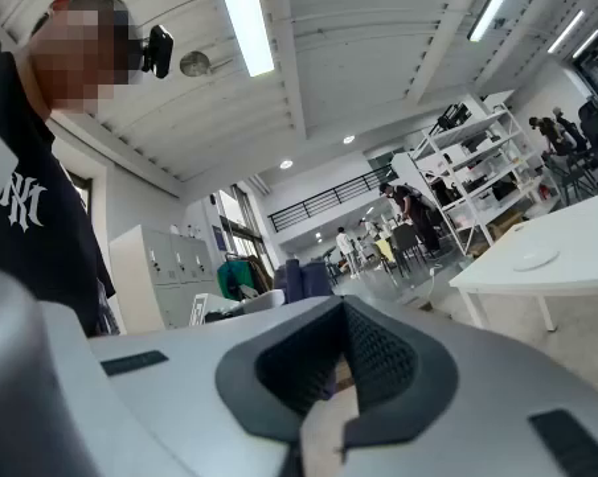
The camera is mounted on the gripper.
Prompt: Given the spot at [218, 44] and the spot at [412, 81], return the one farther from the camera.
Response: The spot at [412, 81].

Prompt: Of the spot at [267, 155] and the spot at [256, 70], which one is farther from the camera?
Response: The spot at [267, 155].

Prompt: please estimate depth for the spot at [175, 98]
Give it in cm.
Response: About 148 centimetres.

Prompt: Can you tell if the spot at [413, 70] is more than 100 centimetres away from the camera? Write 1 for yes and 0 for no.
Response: 1

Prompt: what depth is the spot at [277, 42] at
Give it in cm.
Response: About 116 centimetres.

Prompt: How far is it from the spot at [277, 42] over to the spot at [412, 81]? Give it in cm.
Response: About 231 centimetres.

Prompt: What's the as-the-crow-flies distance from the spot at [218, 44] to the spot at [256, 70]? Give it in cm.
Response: About 44 centimetres.

